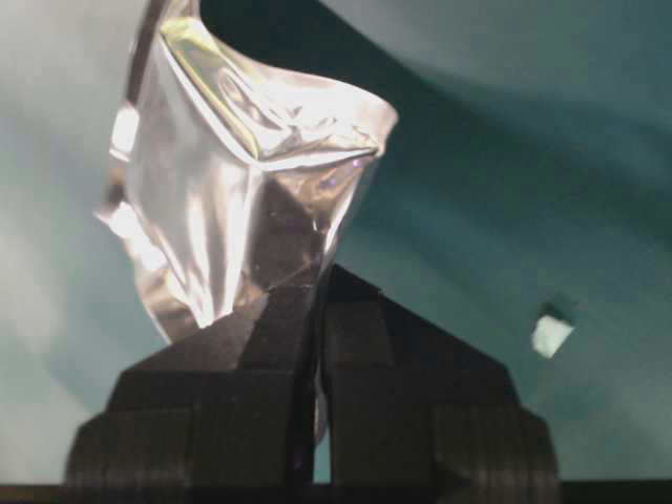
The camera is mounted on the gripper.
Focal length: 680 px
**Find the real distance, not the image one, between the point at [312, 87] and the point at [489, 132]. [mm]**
54

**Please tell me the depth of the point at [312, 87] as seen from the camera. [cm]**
20.4

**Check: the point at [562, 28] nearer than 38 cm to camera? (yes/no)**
Yes

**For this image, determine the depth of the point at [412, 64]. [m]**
0.199

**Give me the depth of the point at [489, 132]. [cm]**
19.1

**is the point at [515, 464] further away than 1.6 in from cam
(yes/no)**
Yes

